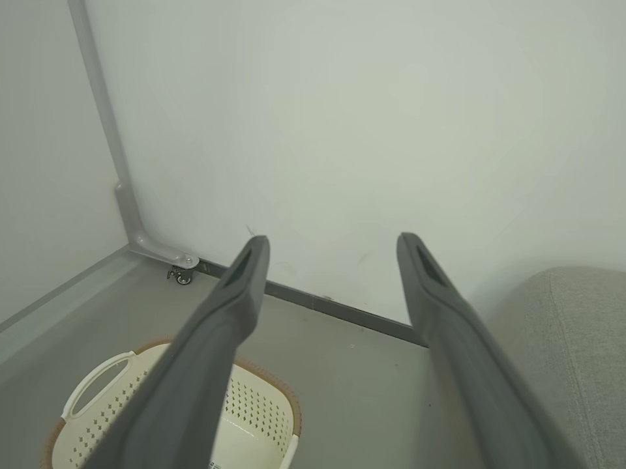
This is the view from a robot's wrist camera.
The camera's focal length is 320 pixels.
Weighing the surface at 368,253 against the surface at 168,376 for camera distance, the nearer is the surface at 168,376.
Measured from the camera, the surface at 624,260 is 42.7 cm away.
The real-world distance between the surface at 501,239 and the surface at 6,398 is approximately 87.5 cm.
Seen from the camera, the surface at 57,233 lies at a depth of 63.2 cm.
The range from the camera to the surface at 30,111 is 53.8 cm.
